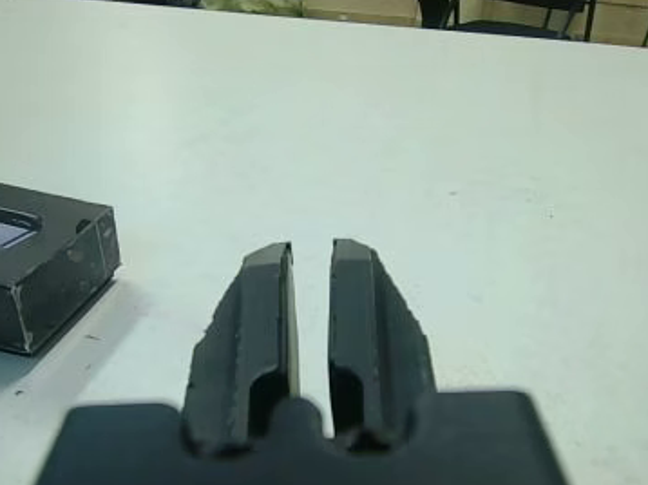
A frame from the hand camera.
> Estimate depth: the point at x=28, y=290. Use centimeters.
16.1cm
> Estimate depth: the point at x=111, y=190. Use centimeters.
26.9cm
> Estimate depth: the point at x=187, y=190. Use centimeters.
27.2cm
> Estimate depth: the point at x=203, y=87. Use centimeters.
41.5cm
